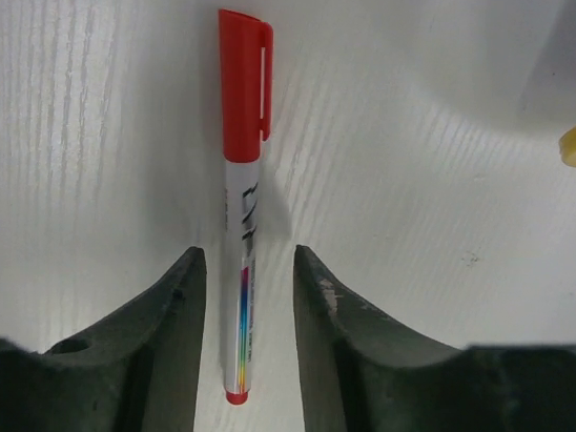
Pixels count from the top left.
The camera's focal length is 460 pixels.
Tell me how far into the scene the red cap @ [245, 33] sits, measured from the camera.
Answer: About 12 centimetres.
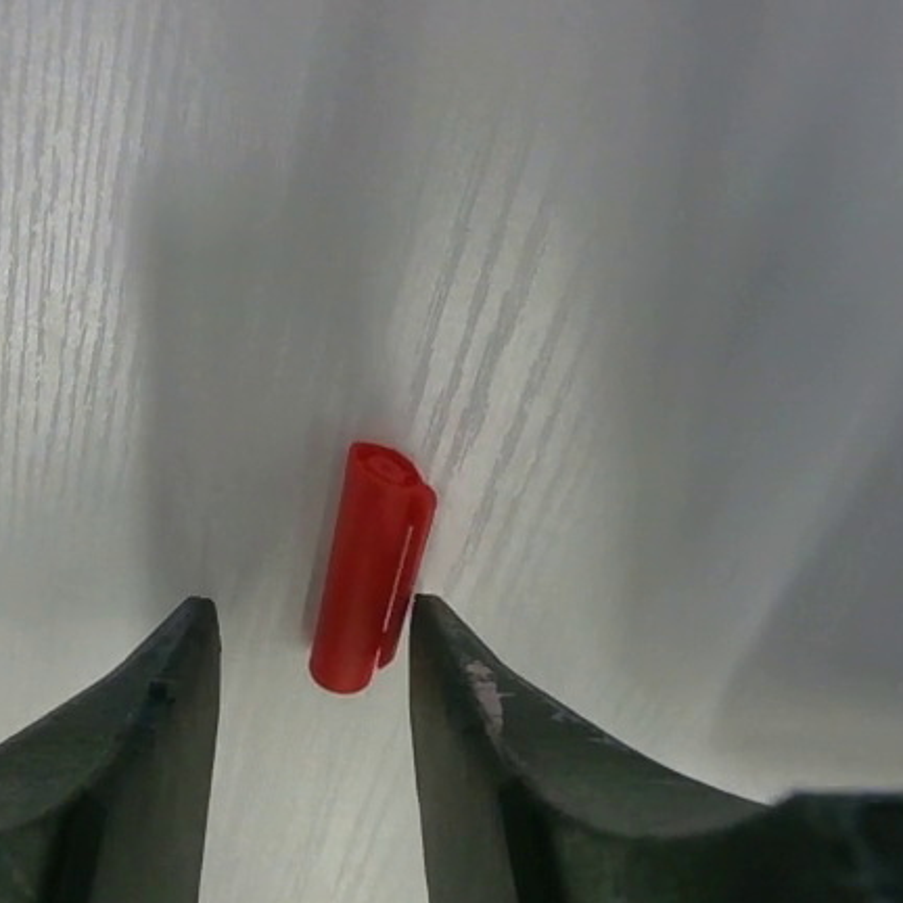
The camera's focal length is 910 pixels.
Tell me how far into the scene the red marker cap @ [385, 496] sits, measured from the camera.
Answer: About 14 centimetres.
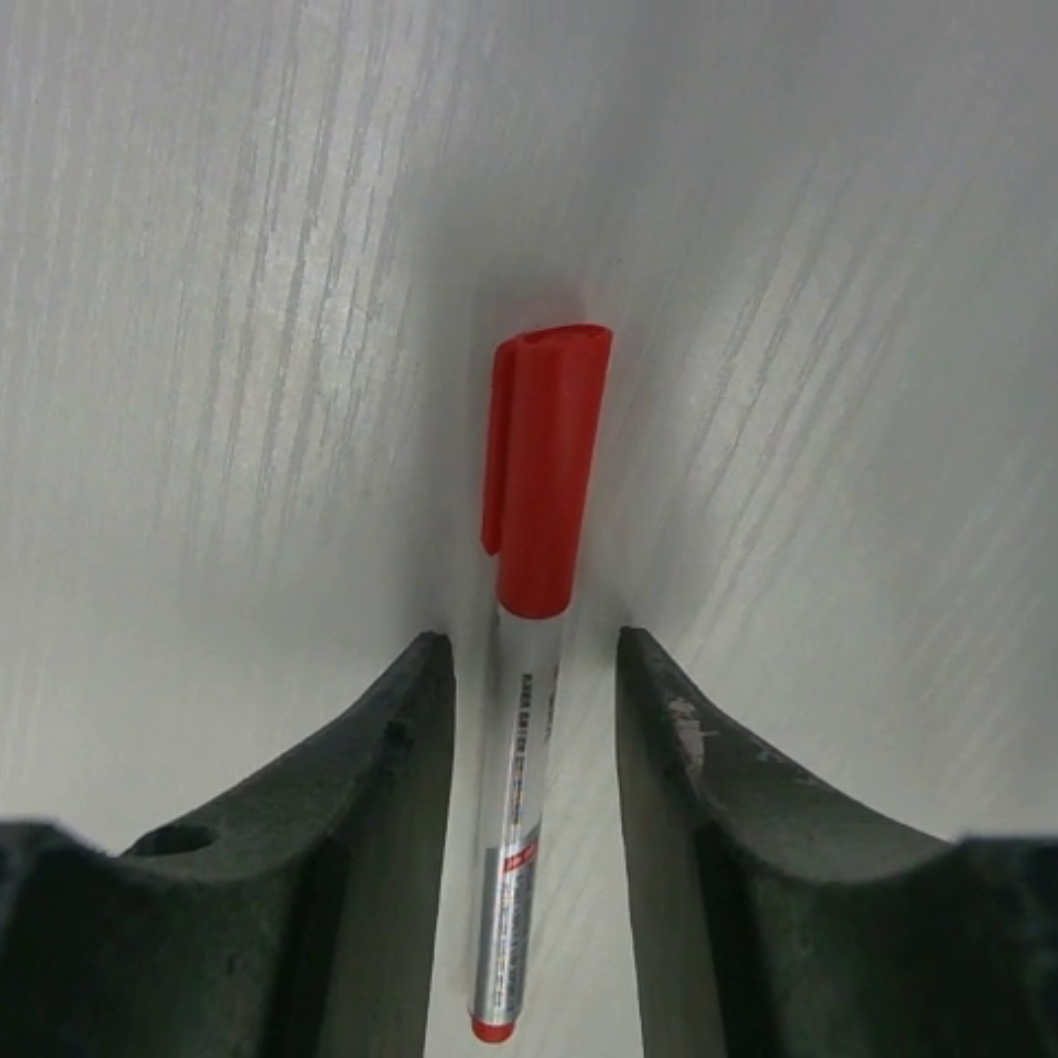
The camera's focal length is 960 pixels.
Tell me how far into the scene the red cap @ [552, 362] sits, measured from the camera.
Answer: About 12 centimetres.
